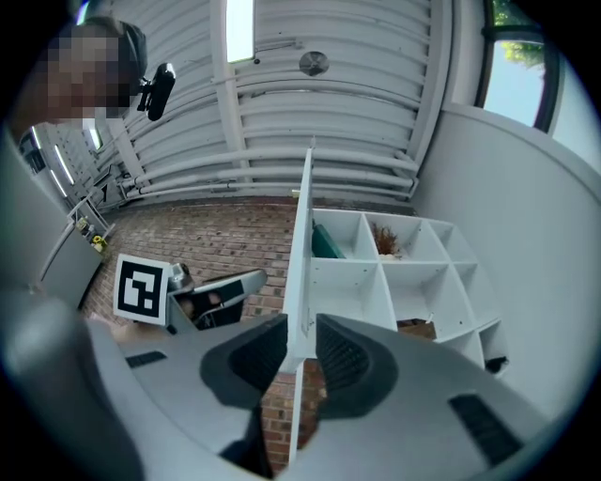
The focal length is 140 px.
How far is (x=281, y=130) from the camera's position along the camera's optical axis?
3.951 feet

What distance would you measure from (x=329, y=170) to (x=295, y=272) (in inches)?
47.16

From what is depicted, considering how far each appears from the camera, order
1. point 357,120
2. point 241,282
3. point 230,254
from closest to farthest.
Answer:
point 241,282 < point 230,254 < point 357,120

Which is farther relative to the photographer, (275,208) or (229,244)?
(275,208)

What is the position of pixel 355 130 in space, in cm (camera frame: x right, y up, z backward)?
(54.9, 111.8, -115.3)

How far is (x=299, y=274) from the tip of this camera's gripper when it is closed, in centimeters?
6.3

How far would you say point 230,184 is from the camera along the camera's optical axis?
4.194 ft

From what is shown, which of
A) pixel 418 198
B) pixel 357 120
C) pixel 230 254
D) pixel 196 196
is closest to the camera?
pixel 230 254

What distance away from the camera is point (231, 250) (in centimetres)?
93.8

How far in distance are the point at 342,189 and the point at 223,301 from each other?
53.84 inches

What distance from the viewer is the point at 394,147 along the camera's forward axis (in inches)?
47.83

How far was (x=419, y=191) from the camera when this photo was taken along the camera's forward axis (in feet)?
3.997

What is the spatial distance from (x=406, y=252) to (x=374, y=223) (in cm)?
35.1

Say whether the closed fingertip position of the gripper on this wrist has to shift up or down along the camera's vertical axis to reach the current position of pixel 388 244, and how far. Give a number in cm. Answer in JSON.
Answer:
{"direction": "up", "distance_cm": 3.8}

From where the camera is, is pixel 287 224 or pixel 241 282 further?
pixel 287 224

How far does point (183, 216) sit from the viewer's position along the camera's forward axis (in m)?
1.221

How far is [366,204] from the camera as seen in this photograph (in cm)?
136.5

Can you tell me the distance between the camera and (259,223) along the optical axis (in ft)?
3.685

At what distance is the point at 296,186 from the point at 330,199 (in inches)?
14.39

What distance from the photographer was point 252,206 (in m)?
1.286

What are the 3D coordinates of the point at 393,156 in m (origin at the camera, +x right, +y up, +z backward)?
(1.064, 0.974, -1.303)

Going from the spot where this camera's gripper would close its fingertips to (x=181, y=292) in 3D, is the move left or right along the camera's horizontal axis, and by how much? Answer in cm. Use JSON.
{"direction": "left", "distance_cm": 11.5}

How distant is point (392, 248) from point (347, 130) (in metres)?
1.253

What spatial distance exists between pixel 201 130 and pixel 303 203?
6.189ft

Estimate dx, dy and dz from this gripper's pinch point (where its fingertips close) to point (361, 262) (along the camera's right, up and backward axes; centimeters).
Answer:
(23.8, -2.7, -40.9)

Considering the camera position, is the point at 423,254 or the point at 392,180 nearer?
the point at 423,254

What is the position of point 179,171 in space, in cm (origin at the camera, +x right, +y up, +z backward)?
(-160.6, 93.6, -143.4)
